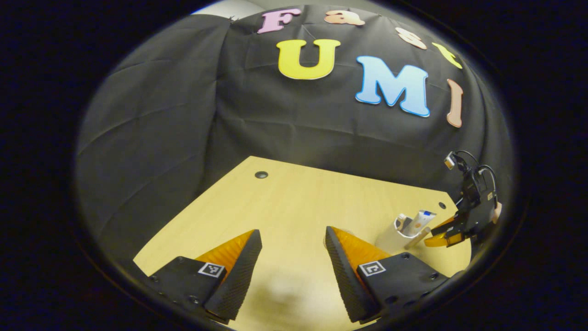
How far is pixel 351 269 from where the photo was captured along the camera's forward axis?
7.2cm

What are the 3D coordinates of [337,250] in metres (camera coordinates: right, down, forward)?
(0.035, 0.076, 0.099)

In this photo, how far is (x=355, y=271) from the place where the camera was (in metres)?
0.067

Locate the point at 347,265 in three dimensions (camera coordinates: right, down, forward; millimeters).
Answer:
(37, 78, 77)

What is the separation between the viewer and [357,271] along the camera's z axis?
67 mm

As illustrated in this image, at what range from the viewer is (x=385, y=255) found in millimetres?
77

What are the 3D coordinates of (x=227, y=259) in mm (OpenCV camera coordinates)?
(-50, 77, 81)

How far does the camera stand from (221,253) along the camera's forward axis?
84 mm

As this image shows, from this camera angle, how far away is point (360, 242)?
0.335 feet

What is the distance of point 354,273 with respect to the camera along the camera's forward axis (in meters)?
0.065

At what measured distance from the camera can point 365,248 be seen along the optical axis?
0.304 feet

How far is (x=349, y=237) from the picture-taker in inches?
4.53

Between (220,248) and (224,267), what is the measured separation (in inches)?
1.03
